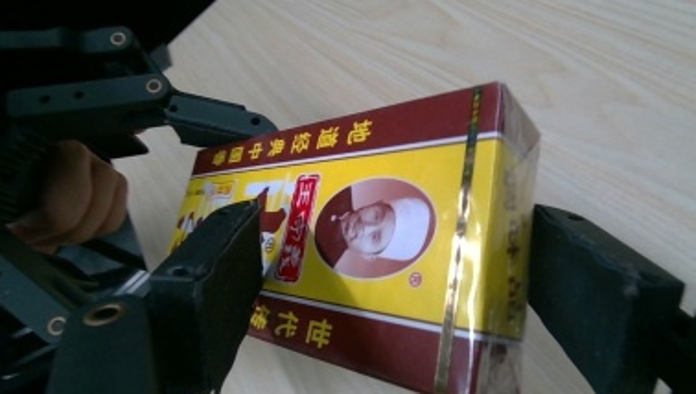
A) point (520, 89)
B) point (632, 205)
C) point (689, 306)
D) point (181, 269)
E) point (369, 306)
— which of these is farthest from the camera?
point (520, 89)

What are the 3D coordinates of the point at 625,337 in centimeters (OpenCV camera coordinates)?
(4.5, 2.3, 6.4)

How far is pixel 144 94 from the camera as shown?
133 millimetres

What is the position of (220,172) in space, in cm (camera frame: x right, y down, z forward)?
(-4.4, -0.9, 13.8)

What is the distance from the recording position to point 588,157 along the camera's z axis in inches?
7.00

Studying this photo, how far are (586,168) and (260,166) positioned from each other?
0.468ft

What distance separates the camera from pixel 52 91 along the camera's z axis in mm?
132

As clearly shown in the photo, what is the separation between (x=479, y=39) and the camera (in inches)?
9.28

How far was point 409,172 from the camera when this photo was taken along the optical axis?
8.9 centimetres

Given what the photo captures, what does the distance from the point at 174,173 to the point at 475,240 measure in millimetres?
277

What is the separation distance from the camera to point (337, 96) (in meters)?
0.27

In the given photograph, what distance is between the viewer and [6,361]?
112 mm

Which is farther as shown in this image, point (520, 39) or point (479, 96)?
point (520, 39)

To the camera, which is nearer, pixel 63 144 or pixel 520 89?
pixel 63 144

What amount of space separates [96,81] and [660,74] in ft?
0.76

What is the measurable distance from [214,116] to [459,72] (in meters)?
0.15

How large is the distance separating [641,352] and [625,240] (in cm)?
11.1

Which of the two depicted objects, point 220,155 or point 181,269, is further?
point 220,155

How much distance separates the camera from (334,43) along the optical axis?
295 millimetres

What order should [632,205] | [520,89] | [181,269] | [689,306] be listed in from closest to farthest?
[181,269] < [689,306] < [632,205] < [520,89]

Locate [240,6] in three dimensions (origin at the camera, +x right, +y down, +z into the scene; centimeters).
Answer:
(-10.4, -18.4, 38.5)

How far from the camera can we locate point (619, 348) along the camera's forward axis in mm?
65

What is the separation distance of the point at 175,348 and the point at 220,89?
0.990 feet
